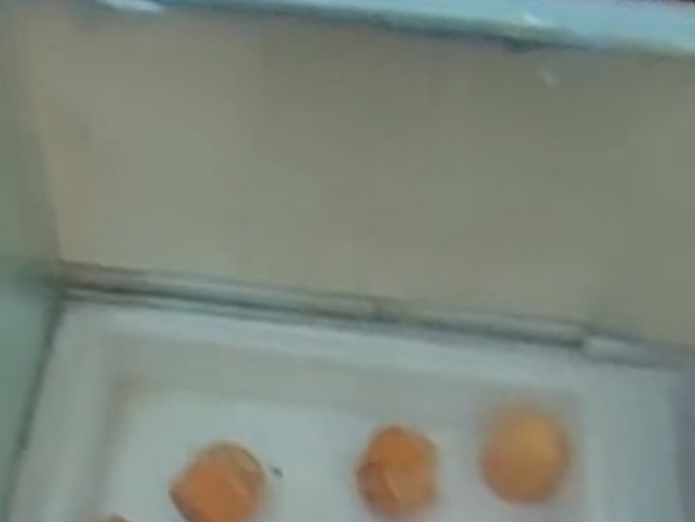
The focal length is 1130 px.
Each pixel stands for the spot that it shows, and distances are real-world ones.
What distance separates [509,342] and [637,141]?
0.602 feet

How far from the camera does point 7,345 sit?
80.4 centimetres

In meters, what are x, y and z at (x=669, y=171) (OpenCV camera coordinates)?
(0.232, -0.064, 0.843)

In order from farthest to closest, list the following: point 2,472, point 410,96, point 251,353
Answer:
point 410,96 → point 251,353 → point 2,472

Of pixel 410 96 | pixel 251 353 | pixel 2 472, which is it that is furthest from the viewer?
pixel 410 96

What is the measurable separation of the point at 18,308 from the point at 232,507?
0.716ft

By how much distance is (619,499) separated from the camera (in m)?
0.80

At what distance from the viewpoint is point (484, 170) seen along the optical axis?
37.95 inches

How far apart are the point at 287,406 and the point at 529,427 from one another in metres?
0.18

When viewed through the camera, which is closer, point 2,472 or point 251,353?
point 2,472

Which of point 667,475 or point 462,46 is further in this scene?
point 462,46

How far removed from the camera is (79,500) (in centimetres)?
74.1

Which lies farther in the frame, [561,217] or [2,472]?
[561,217]

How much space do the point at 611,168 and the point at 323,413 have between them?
28.8 centimetres

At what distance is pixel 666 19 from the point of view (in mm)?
659

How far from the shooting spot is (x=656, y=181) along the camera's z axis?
85.5cm

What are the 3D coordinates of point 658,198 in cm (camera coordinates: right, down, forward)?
(22.9, -4.6, 86.0)

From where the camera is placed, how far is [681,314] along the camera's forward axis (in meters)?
0.89

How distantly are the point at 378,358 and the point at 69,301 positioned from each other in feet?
0.81

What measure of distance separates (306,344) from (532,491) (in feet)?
0.68

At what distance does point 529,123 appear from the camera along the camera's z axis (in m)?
0.92

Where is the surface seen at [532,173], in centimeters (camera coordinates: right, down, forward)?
(14.9, -7.0, 93.5)

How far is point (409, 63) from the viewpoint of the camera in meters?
0.96
